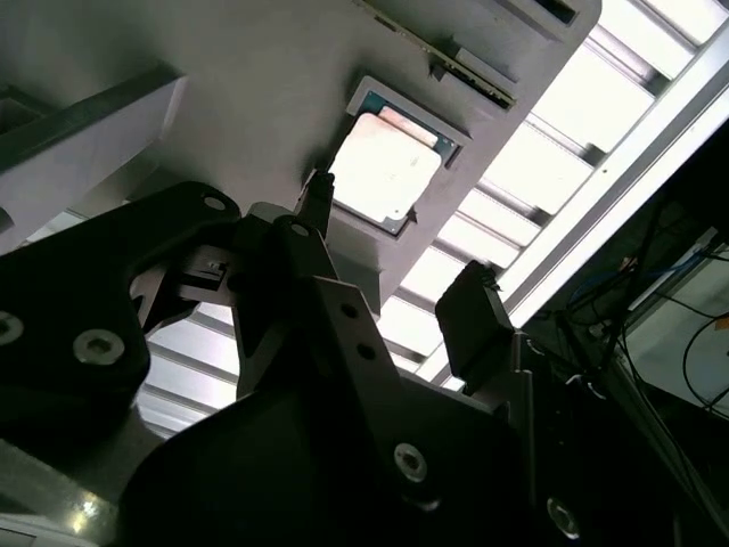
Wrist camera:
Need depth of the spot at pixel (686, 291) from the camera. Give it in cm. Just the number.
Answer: 112.8
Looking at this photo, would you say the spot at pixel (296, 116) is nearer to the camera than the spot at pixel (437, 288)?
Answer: Yes
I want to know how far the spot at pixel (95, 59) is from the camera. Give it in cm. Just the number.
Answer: 19.6
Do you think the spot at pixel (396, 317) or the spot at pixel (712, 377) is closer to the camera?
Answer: spot at pixel (396, 317)
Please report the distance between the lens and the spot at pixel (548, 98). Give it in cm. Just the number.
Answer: 21.0
